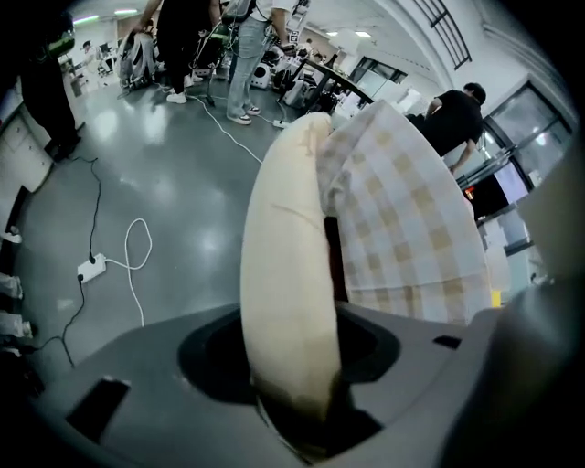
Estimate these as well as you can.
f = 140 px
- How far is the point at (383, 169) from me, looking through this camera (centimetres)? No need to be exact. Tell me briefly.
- The camera is separated from the point at (383, 169) by 23 centimetres.
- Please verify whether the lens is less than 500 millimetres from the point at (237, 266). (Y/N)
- N
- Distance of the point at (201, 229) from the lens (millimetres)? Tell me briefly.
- Looking through the camera, the point at (201, 229) is about 656 millimetres away.
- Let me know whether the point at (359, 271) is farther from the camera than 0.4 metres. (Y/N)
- N
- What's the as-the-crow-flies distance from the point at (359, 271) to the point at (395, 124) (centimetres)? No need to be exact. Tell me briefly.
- Measured in 3D, the distance from the point at (359, 271) to the point at (395, 124) is 33 centimetres.
